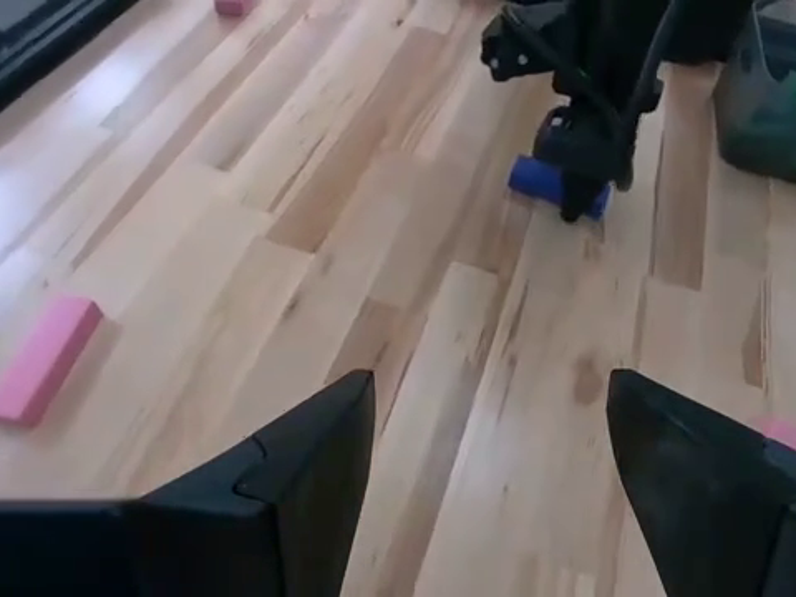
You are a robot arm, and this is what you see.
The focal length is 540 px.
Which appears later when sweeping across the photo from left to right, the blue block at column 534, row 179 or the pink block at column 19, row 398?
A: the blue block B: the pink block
A
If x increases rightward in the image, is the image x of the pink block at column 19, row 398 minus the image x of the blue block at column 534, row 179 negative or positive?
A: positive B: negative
B
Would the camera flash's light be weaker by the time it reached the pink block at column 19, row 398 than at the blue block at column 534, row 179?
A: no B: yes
A
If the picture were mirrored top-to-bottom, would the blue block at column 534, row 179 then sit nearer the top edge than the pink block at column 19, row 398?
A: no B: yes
A
